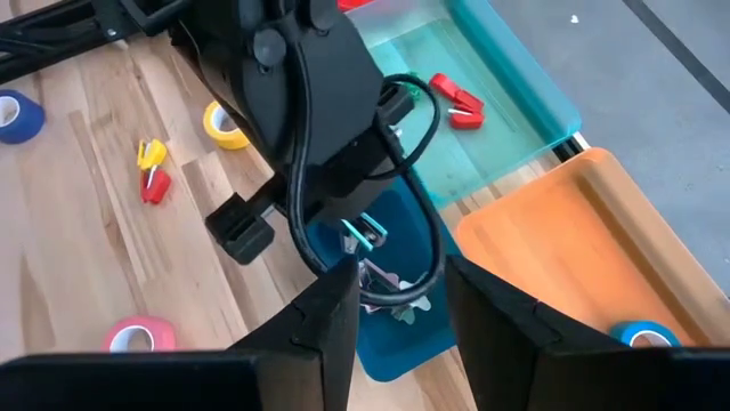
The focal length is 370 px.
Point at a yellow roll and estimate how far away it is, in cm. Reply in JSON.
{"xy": [232, 140], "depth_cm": 43.5}
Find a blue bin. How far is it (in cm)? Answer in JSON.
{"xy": [396, 344], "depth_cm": 38.4}
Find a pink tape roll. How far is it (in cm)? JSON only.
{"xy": [153, 325], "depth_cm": 37.0}
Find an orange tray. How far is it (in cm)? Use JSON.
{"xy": [574, 238], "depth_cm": 41.4}
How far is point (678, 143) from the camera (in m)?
1.389
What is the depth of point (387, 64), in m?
0.489
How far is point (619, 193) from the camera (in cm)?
38.5
